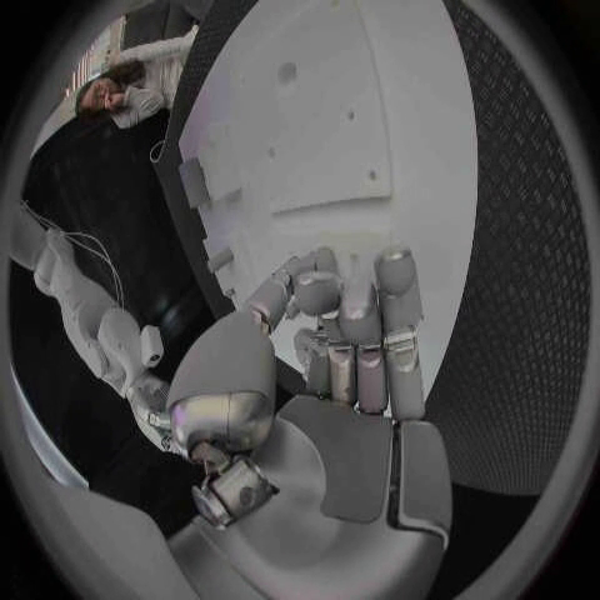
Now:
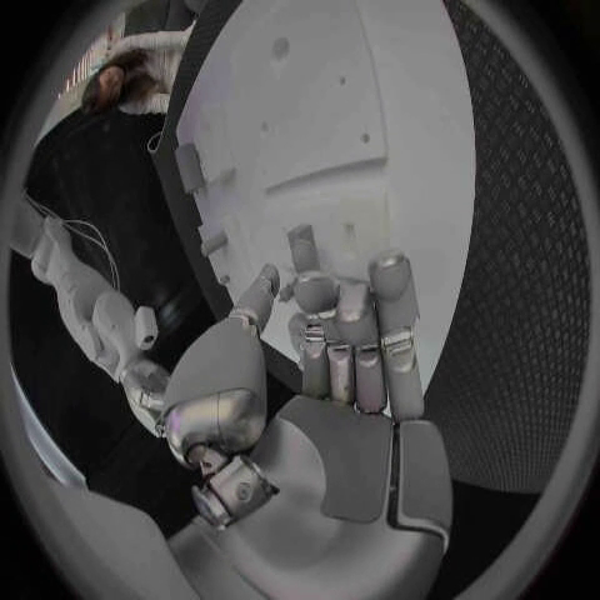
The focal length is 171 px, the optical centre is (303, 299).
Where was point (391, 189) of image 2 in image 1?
[395, 222]
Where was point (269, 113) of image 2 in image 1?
[275, 139]
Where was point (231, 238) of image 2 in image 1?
[238, 256]
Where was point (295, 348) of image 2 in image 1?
[300, 361]
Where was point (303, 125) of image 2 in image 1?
[310, 156]
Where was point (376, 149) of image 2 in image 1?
[383, 188]
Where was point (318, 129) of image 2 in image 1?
[325, 161]
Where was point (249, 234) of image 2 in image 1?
[255, 253]
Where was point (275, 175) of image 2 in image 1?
[282, 202]
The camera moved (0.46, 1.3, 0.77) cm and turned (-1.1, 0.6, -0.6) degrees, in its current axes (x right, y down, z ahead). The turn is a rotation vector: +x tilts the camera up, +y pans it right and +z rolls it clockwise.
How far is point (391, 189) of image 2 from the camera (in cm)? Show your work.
Same point in image 1: (395, 222)
Lens distortion: too large to triangulate
Depth ≈ 8.7 cm
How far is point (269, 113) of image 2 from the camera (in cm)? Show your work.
Same point in image 1: (275, 139)
Lens distortion: too large to triangulate
Depth ≈ 10.1 cm
